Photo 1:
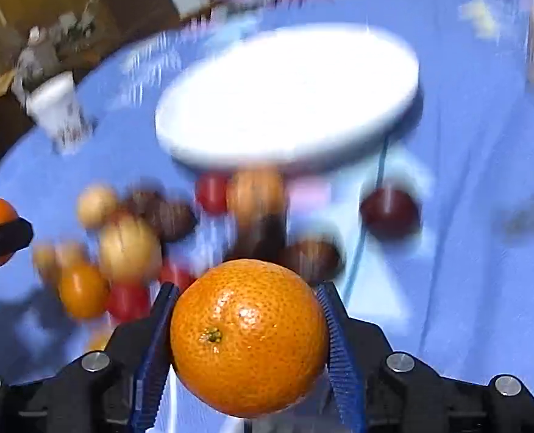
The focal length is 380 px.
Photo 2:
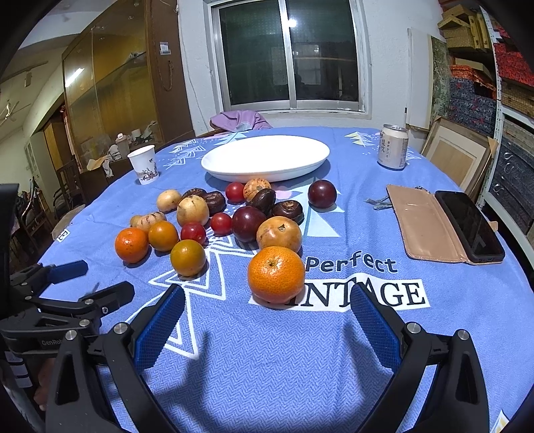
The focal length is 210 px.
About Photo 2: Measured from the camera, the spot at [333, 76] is 118.7 centimetres away.
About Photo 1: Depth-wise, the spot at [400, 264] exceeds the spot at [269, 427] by 4.7 centimetres.
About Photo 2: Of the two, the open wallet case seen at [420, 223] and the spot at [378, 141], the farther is the spot at [378, 141].
